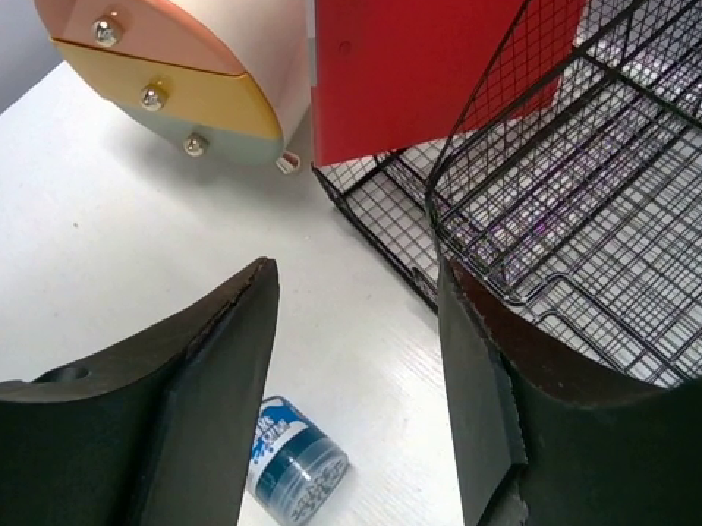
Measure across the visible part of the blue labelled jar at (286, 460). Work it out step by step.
Real span ≈ 6.1 cm
Edges: (255, 495), (316, 428)
Span in pixels = √((316 − 255)² + (495 − 428)²) = 91 px
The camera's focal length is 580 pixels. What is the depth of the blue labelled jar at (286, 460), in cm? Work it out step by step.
Distance from the camera = focal length × real span ÷ span in pixels = 580 × 6.1 ÷ 91 = 38.9 cm
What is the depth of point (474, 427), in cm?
9.5
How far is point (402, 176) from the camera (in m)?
0.569
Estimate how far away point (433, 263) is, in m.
0.519
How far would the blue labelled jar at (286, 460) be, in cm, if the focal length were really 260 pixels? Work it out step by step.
Distance from the camera = focal length × real span ÷ span in pixels = 260 × 6.1 ÷ 91 = 17.4 cm
